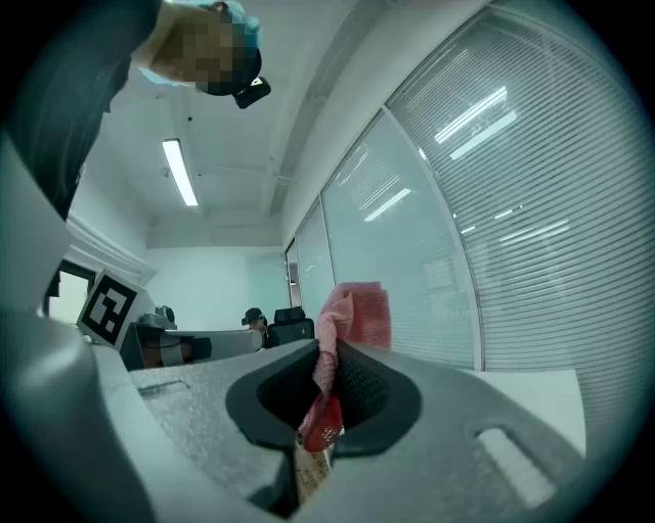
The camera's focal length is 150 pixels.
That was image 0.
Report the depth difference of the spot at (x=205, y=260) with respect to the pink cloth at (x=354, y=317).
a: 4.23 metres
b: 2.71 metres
b

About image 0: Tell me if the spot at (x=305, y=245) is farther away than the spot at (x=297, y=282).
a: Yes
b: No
b

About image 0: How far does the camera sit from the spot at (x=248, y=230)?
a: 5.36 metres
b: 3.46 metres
b

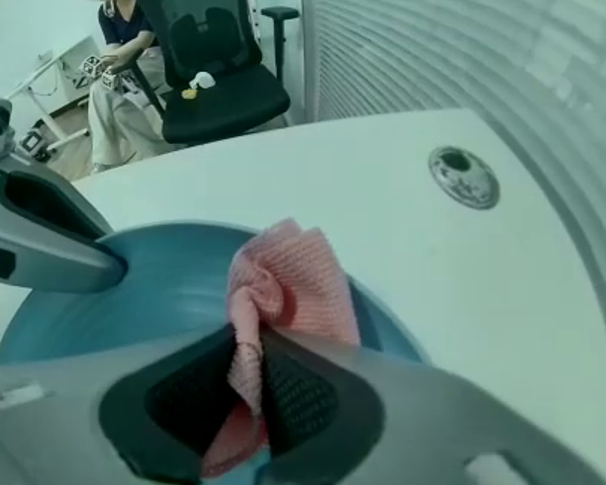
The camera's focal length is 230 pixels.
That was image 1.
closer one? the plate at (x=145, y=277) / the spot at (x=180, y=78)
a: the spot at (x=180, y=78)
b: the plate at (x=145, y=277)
b

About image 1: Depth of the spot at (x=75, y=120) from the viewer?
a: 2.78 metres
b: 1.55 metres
b

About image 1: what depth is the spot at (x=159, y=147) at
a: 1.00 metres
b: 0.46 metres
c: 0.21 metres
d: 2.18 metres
a

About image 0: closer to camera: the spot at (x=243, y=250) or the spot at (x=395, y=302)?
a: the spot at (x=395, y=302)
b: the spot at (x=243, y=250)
a

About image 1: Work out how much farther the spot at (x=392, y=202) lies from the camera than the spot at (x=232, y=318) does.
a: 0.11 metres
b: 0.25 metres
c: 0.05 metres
c

